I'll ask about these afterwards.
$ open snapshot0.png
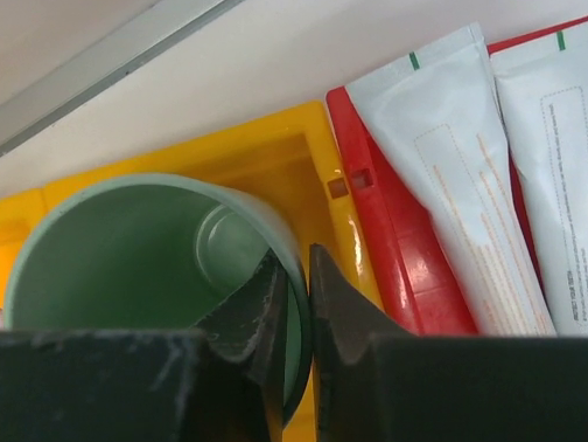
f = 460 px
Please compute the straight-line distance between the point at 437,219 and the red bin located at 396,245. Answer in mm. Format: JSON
{"result_mm": 20}

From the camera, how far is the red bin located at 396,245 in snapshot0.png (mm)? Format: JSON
{"result_mm": 166}

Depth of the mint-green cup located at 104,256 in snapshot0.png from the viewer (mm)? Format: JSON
{"result_mm": 155}

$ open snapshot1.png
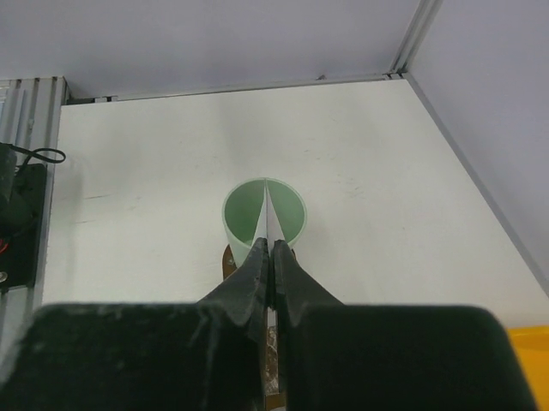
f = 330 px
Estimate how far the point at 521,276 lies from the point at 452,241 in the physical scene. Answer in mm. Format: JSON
{"result_mm": 113}

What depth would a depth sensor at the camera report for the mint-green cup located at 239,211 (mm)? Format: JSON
{"result_mm": 385}

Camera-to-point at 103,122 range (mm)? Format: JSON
{"result_mm": 582}

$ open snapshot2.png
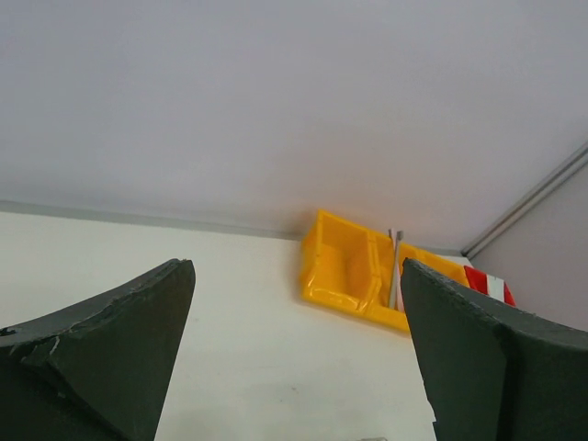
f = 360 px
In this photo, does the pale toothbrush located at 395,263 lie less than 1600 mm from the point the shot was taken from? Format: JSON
{"result": true}

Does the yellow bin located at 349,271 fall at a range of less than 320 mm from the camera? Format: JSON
{"result": false}

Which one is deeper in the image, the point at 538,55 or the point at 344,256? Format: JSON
{"result": "point at 344,256"}

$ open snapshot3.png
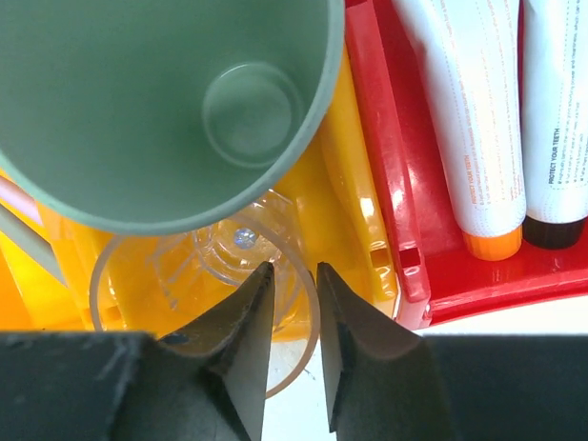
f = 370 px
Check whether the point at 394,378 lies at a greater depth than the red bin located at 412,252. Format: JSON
{"result": false}

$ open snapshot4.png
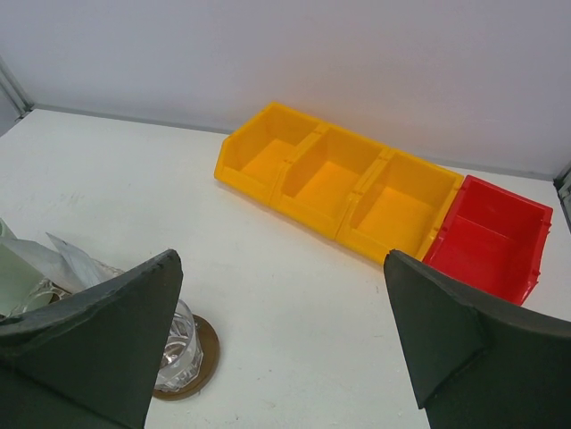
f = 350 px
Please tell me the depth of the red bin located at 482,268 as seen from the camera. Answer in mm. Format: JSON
{"result_mm": 509}

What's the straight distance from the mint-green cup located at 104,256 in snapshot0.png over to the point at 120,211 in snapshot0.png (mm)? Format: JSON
{"result_mm": 18}

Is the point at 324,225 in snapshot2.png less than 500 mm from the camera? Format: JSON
{"result": false}

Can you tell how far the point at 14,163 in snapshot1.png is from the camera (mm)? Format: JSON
{"result_mm": 407}

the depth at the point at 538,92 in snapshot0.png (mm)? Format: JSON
{"result_mm": 157}

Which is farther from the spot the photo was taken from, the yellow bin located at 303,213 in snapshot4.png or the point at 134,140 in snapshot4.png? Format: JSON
{"result": "point at 134,140 in snapshot4.png"}

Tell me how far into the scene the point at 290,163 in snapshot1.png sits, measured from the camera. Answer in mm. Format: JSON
{"result_mm": 578}

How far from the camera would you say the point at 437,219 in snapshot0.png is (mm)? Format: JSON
{"result_mm": 171}

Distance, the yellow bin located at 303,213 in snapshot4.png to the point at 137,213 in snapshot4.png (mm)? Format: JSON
{"result_mm": 285}

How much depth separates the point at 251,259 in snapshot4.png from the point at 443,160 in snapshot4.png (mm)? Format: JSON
{"result_mm": 151}

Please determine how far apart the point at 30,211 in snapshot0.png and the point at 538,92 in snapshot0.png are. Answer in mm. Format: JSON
{"result_mm": 201}

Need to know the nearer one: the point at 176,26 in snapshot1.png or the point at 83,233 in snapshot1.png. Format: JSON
{"result": "point at 83,233 in snapshot1.png"}

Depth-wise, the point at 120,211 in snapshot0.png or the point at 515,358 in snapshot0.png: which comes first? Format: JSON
{"result": "point at 515,358 in snapshot0.png"}

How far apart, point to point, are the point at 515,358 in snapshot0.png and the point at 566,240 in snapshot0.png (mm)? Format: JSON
{"result_mm": 171}

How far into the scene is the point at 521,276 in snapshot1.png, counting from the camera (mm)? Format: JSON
{"result_mm": 515}

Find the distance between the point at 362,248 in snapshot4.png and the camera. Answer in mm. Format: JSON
{"result_mm": 502}

